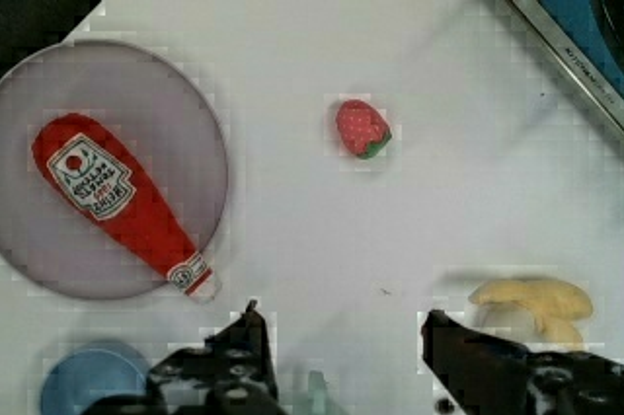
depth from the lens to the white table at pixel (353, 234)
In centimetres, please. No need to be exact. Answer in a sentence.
Relative to the camera, the white table at pixel (353, 234) sits at a depth of 59 centimetres.
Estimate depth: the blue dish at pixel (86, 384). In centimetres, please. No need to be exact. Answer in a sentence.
The blue dish at pixel (86, 384) sits 55 centimetres from the camera.
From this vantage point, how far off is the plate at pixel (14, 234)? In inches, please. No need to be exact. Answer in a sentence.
From where the picture was taken, the plate at pixel (14, 234) is about 22 inches away.
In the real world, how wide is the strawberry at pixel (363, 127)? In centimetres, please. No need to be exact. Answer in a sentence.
The span of the strawberry at pixel (363, 127) from edge to edge is 6 centimetres.
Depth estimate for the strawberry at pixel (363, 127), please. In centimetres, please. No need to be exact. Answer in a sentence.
The depth of the strawberry at pixel (363, 127) is 58 centimetres.
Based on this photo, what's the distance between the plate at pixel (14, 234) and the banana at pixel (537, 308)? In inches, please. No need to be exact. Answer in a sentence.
The distance separating the plate at pixel (14, 234) and the banana at pixel (537, 308) is roughly 20 inches.
